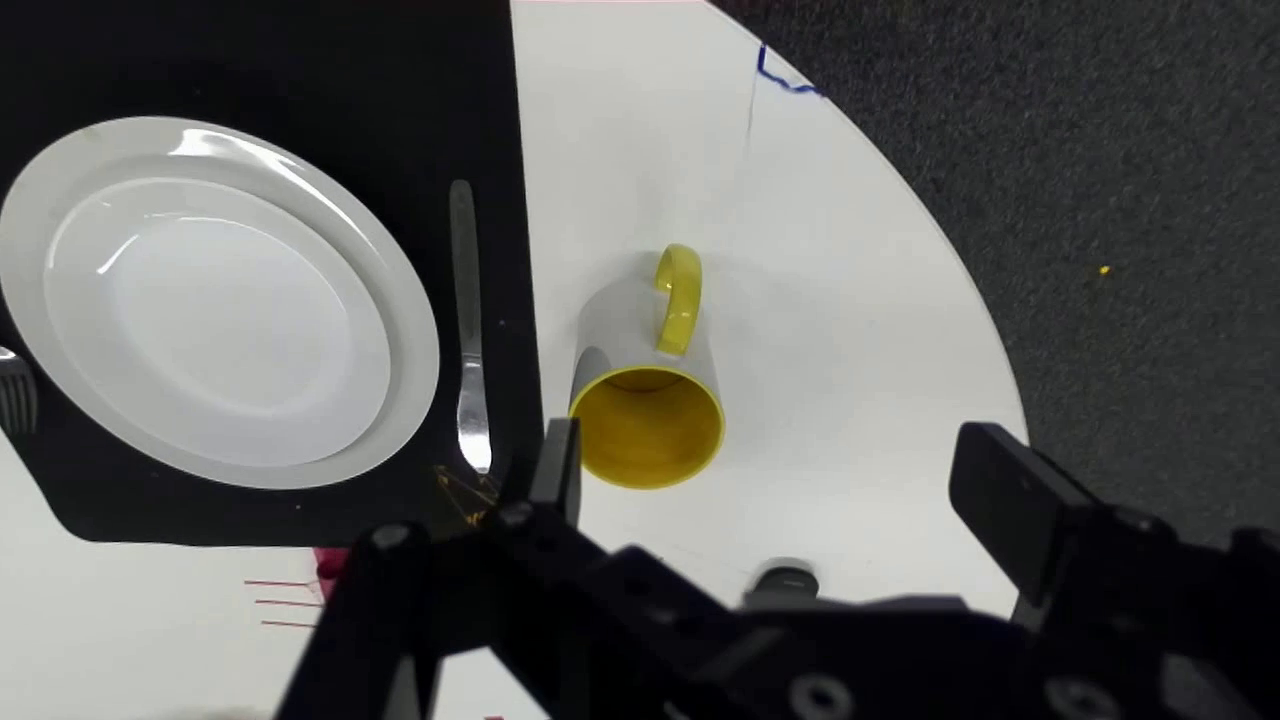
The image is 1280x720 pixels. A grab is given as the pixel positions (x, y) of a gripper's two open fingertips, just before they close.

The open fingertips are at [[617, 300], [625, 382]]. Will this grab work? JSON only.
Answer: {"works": true}

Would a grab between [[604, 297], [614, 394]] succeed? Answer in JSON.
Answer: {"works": true}

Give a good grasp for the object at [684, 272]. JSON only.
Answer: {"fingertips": [[559, 364], [715, 321]]}

